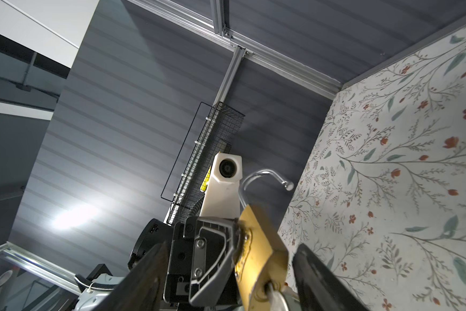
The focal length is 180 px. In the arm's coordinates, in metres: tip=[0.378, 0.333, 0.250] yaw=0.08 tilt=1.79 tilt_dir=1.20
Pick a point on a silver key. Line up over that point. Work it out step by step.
Silver key: pixel (278, 300)
Spot straight below the gripper: (250, 265)
Error right in the picture ≈ -0.005 m, after correcting for the viewing angle (in raw pixels, the point is right of the landing spot)
Error up in the picture ≈ -0.008 m
Picture right, in the arm's axes = (cos(yaw), sin(yaw)) = (cos(0.08), sin(0.08)) = (0.997, 0.080)
Picture up, in the arm's axes = (-sin(yaw), cos(yaw)) = (-0.080, 0.997)
Move = error right × picture right + error up × picture up = -0.005 × (0.997, 0.080) + (-0.008) × (-0.080, 0.997) = (-0.004, -0.008) m
Target = tip + move = (0.378, 0.333) + (-0.004, -0.008) = (0.374, 0.325) m
Length of the move = √((-0.004)² + (-0.008)²) = 0.009 m
Already lined up (within 0.02 m)? 0.009 < 0.02, so yes
